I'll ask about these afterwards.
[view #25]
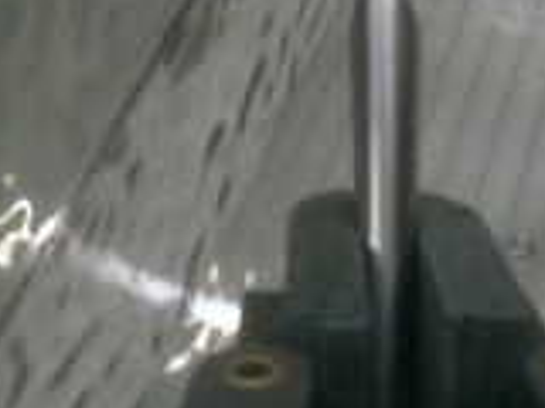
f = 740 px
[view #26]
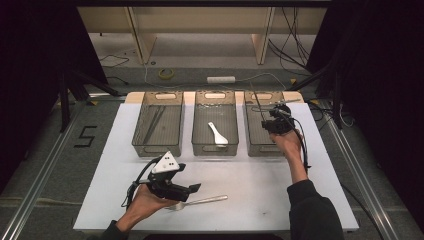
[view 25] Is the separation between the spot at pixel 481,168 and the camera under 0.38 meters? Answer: yes
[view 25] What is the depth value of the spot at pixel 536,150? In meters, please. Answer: 0.201 meters
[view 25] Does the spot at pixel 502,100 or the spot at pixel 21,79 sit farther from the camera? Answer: the spot at pixel 502,100
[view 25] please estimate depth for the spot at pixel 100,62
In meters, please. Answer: 0.194 meters
